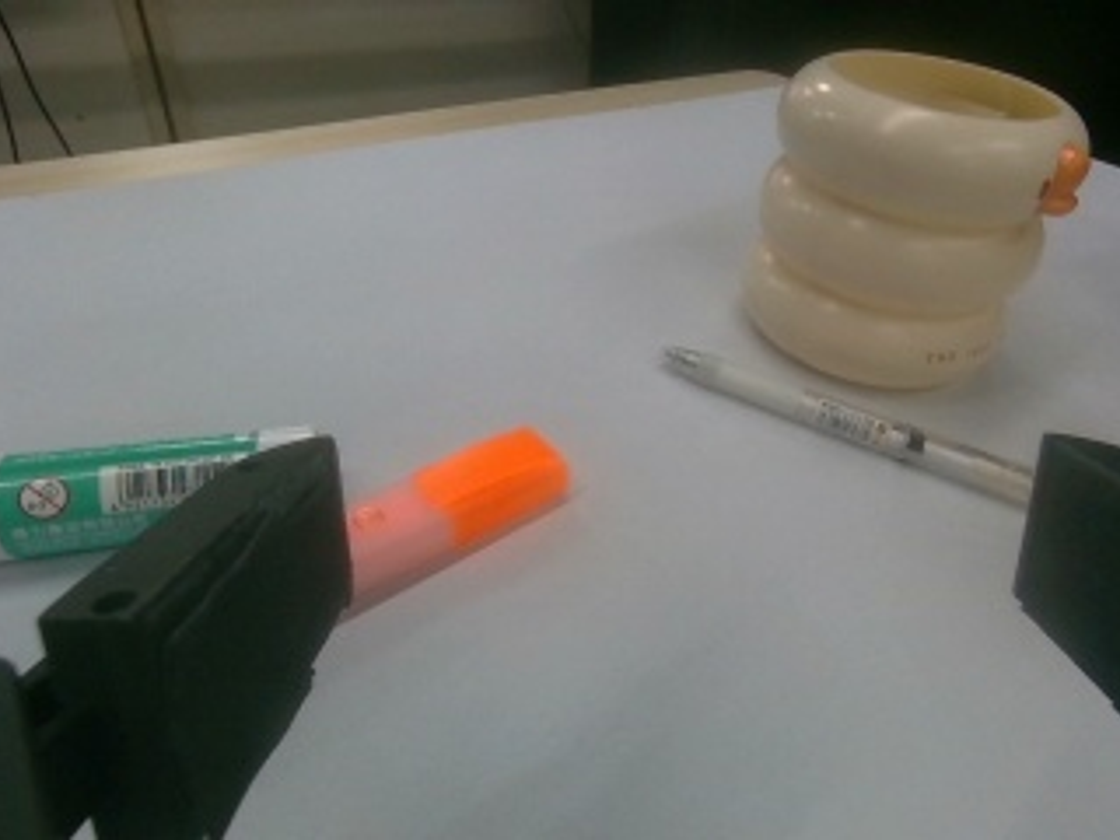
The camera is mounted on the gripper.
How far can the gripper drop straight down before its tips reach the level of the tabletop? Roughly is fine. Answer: 3 in
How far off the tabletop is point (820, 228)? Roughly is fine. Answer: 2 in
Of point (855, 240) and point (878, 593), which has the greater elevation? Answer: Point (855, 240)
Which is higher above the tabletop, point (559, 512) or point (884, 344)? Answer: Point (884, 344)
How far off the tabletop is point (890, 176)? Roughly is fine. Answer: 3 in
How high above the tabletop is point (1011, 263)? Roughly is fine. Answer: 2 in
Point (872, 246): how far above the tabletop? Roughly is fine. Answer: 2 in
